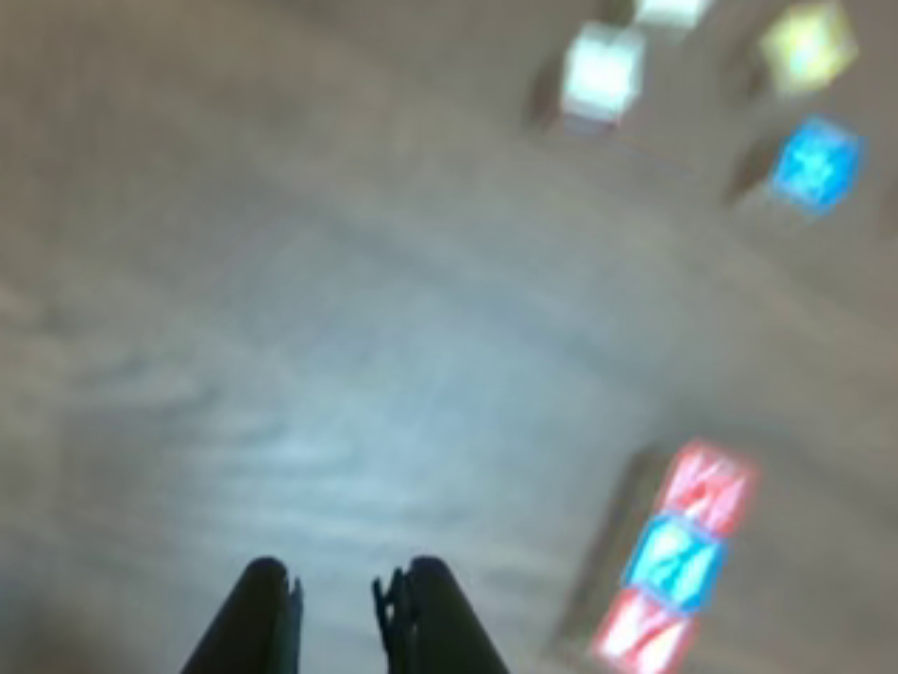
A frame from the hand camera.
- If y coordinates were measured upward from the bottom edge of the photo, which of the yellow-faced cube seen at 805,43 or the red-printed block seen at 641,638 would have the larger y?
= the yellow-faced cube
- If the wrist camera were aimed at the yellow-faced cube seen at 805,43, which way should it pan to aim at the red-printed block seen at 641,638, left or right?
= left
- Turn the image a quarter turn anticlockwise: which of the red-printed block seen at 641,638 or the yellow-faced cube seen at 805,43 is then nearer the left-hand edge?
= the yellow-faced cube
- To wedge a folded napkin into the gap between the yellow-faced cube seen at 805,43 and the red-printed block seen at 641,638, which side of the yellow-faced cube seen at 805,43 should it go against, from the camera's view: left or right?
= left
